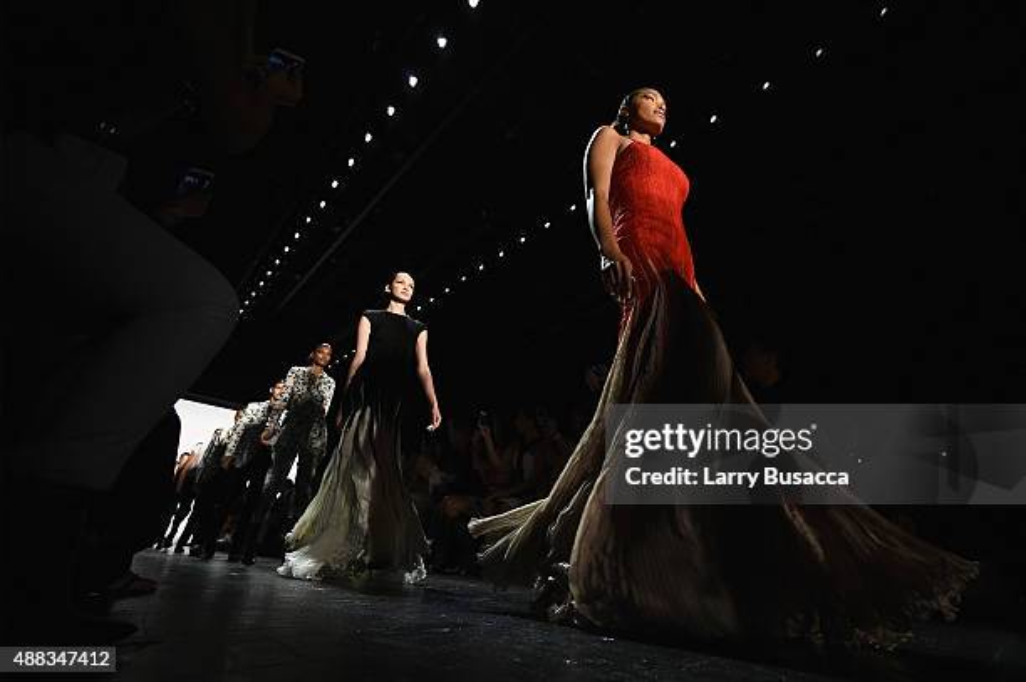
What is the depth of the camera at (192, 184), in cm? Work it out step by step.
Endpoints: (176, 184), (214, 177)
True span: about 11.1 cm
Span in pixels = sqrt((214 - 176)^2 + (184 - 177)^2) = 39 px
Focal length: about 600 px
Distance from the camera = focal length * true span / span in pixels = 600 * 11.1 / 39 = 170.8 cm
